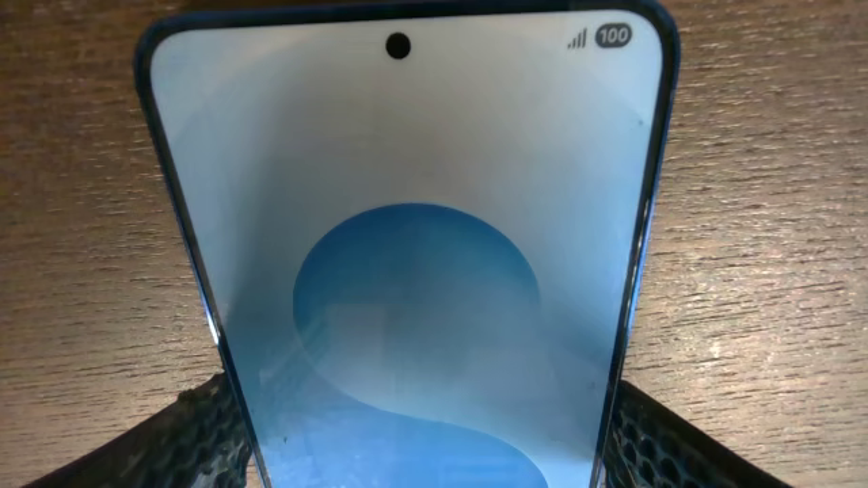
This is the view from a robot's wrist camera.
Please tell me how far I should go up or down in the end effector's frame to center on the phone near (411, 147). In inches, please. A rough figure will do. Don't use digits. up two inches
